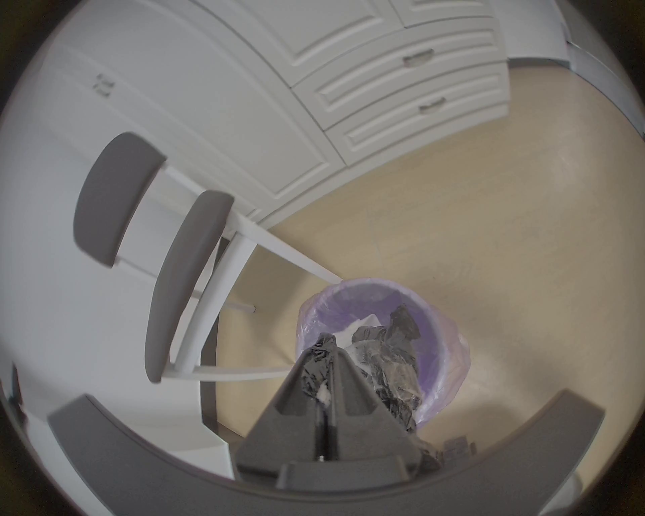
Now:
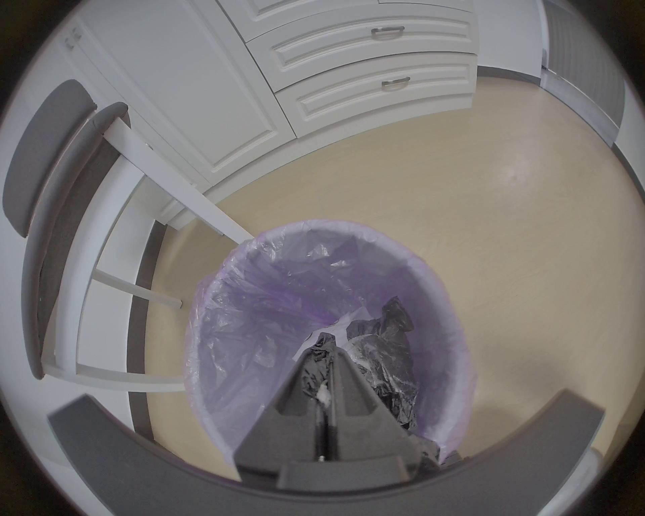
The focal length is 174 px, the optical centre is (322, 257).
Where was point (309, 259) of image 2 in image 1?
[372, 299]
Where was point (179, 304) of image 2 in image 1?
[252, 309]
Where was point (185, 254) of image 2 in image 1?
[254, 267]
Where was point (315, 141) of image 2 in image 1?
[363, 166]
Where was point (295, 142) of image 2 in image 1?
[346, 170]
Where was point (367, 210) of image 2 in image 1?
[412, 237]
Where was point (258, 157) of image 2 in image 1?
[314, 185]
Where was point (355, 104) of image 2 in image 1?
[397, 131]
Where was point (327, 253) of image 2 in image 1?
[382, 297]
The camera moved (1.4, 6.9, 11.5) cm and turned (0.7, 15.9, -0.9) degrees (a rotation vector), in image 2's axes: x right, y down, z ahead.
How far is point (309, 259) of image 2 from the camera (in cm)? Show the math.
Same point in image 1: (372, 299)
Lens distortion: small
Corrected for the turn = (372, 299) rotated by (-0.7, -15.9, 0.9) degrees = (322, 300)
Shift in y = 300 - 259 = 41 px
Pixels from centre = 300 - 257 = 43 px
Depth = (focal length · move down - pixels from centre · move ahead) / shift = (174 · 6.9 - 43 · 11.5) / 41 = (1200.6 - 494.5) / 41 = 706.1 / 41 = 17.2 cm
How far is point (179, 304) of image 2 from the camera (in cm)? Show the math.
Same point in image 1: (252, 309)
Lens distortion: too large to triangulate
Estimated depth ≈ 52.9 cm
